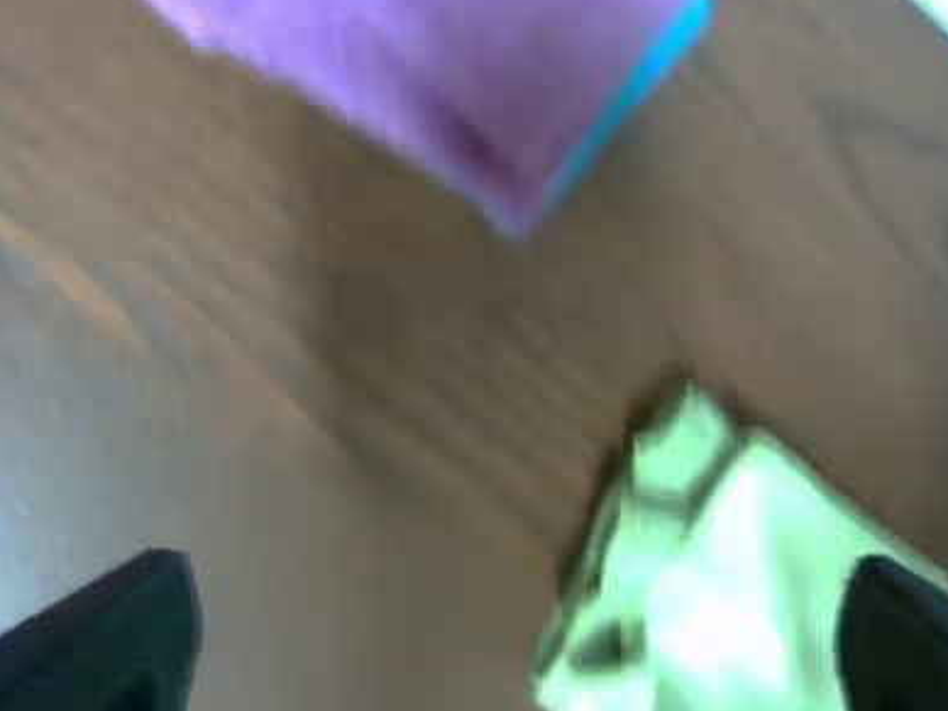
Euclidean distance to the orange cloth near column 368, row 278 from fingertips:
orange cloth not found
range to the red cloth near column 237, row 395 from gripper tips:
not in this picture
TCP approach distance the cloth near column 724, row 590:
5.4 inches
